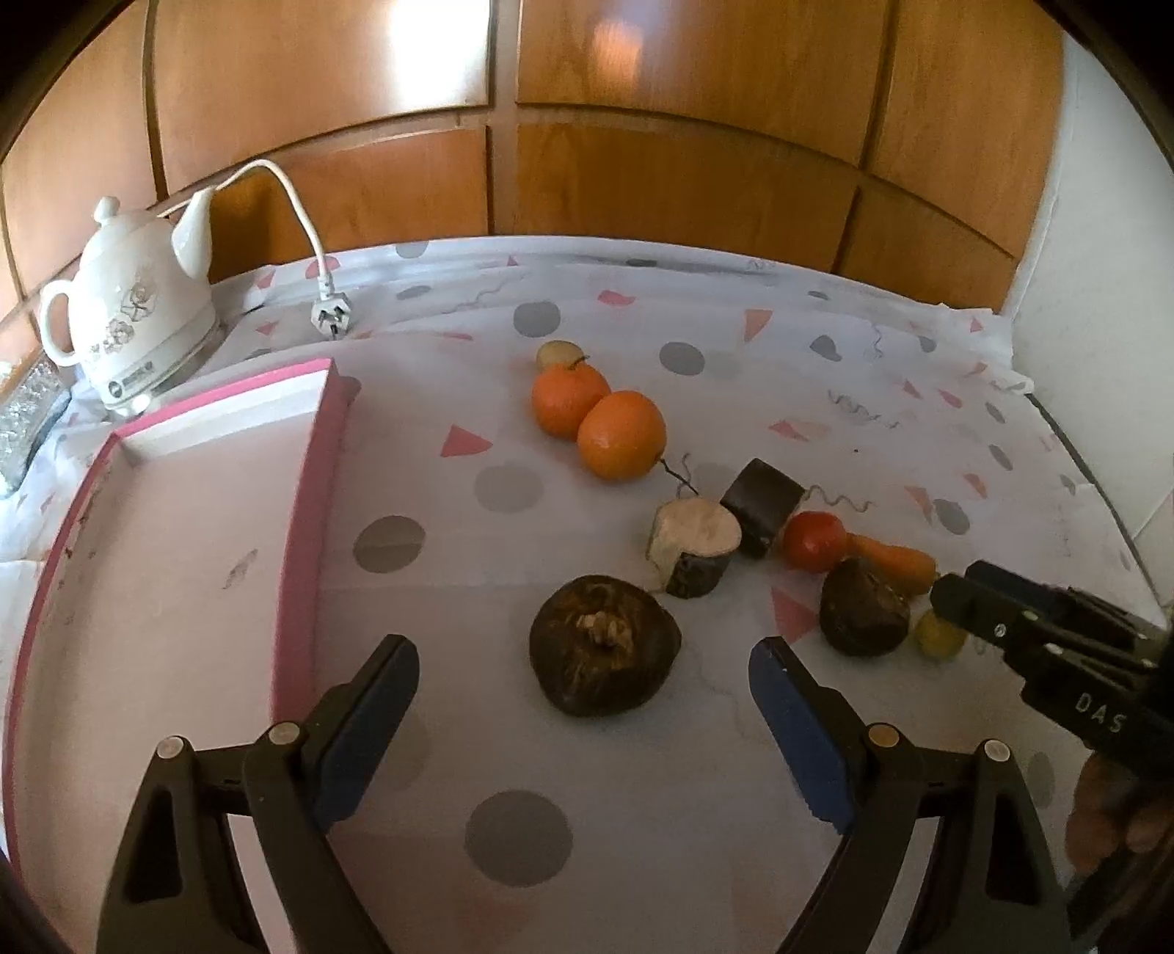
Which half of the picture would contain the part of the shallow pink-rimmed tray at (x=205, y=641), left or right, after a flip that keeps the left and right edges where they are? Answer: Left
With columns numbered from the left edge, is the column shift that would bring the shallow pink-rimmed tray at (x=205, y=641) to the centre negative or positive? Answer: Positive
